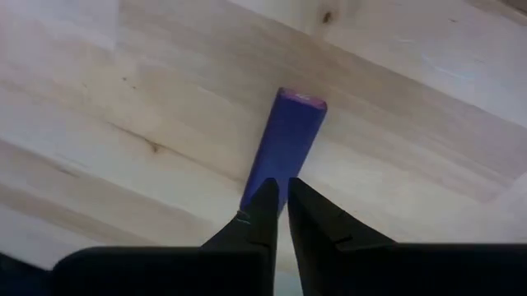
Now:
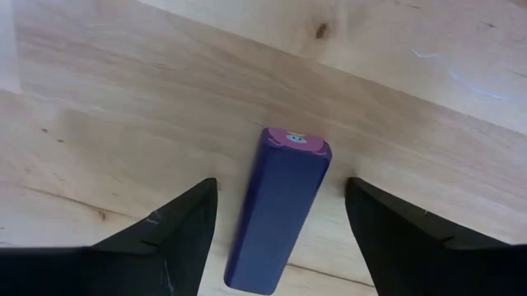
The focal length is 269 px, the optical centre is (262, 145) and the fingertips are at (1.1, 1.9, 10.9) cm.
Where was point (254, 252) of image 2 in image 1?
[269, 168]
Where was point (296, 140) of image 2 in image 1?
[301, 97]
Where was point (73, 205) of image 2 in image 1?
[136, 140]
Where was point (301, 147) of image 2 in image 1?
[304, 101]
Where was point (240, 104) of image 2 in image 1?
[265, 69]
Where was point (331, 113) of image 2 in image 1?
[330, 80]
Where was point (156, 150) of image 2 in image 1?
[200, 100]
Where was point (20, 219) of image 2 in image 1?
[97, 148]
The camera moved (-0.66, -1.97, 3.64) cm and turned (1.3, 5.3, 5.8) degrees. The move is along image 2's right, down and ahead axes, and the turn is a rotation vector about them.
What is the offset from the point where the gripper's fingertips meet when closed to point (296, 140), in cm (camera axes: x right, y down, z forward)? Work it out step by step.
In image 1: (301, 97)
Lens distortion: small
Without the rotation = (301, 97) rotated by (-1.3, -5.3, -5.8) degrees = (271, 101)
Parallax in y = 101 - 140 = -39 px
Pixels from centre = 101 - 145 = -44 px
Depth = (focal length · move down - pixels from centre · move ahead) / parallax = (269 · (-1.97) - (-44) · 3.64) / (-39) = (-529.93 - (-160.16)) / (-39) = -369.77 / (-39) = 9.5 cm
Right of the camera = (x - centre x) · depth / focal length = (296 - 262) · 9.5 / 269 = 1.2 cm
Down from the camera = (y - centre y) · depth / focal length = (140 - 145) · 9.5 / 269 = -0.2 cm
Offset = (right, down, depth) - fingertips = (1.2, -0.2, 9.5) - (1.1, 1.9, 10.9) = (0.1, -2.1, -1.4) cm
If I closed now, would that point be between the fingertips? no
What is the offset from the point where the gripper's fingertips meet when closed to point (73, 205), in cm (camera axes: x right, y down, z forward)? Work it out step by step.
In image 1: (136, 140)
Lens distortion: small
Without the rotation = (136, 140) rotated by (-1.3, -5.3, -5.8) degrees = (105, 161)
Parallax in y = 161 - 205 = -44 px
Pixels from centre = 161 - 145 = 16 px
Depth = (focal length · move down - pixels from centre · move ahead) / parallax = (269 · (-1.97) - 16 · 3.64) / (-44) = (-529.93 - 58.24) / (-44) = -588.17 / (-44) = 13.4 cm
Right of the camera = (x - centre x) · depth / focal length = (73 - 262) · 13.4 / 269 = -9.4 cm
Down from the camera = (y - centre y) · depth / focal length = (205 - 145) · 13.4 / 269 = 3.0 cm
Offset = (right, down, depth) - fingertips = (-9.4, 3.0, 13.4) - (1.1, 1.9, 10.9) = (-10.5, 1.1, 2.5) cm
If I closed now, would that point be between the fingertips? no
